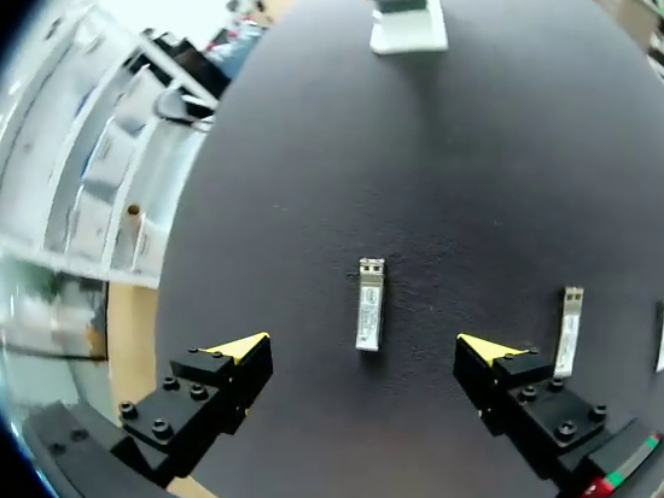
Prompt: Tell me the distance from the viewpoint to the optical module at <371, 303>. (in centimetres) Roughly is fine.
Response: around 15 centimetres

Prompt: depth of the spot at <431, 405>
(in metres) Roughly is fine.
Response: around 0.12 metres

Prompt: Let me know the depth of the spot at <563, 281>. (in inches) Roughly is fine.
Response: around 4 inches

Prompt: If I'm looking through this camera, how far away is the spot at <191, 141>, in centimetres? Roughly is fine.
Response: around 138 centimetres

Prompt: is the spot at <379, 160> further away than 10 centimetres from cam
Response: yes

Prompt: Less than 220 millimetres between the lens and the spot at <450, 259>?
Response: yes

